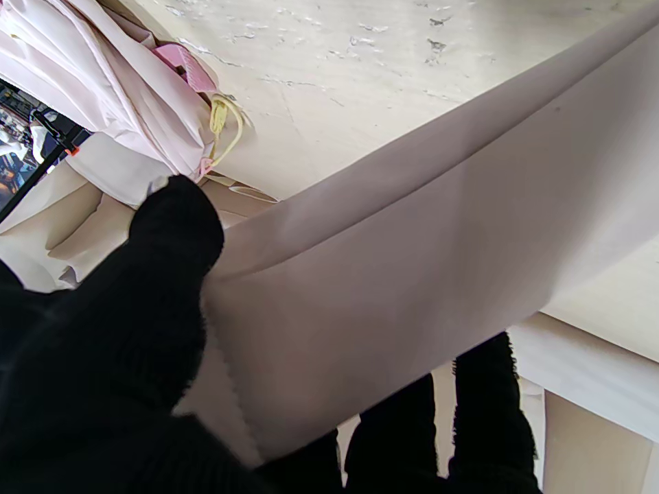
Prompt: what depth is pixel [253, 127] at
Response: 45.3 centimeters or so.

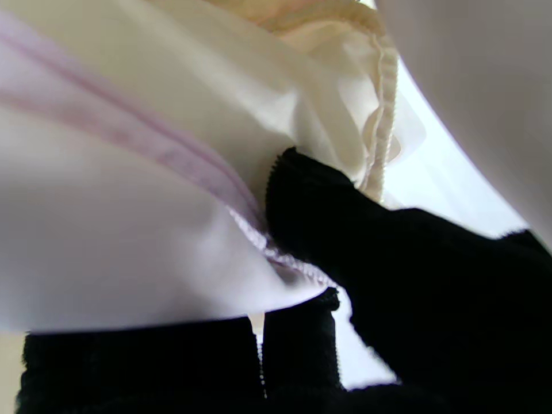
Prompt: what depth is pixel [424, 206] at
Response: 47.4 centimeters or so.

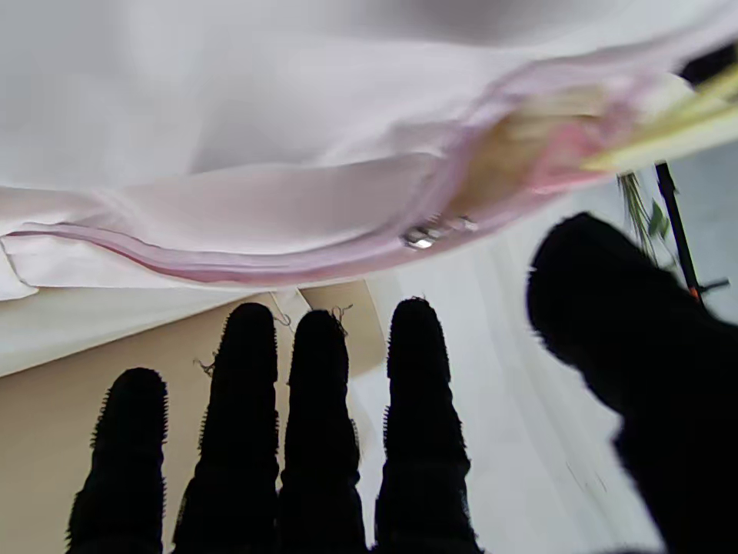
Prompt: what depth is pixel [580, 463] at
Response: 63.0 centimeters or so.

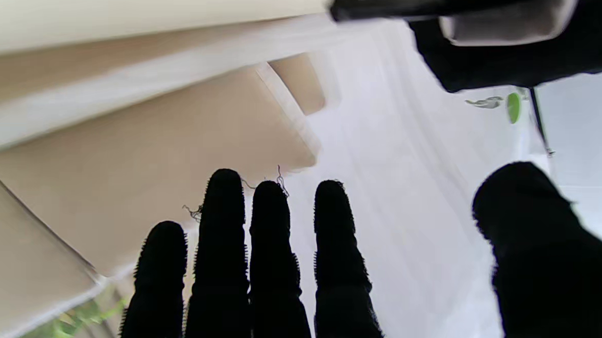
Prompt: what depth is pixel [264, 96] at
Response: 49.6 centimeters or so.

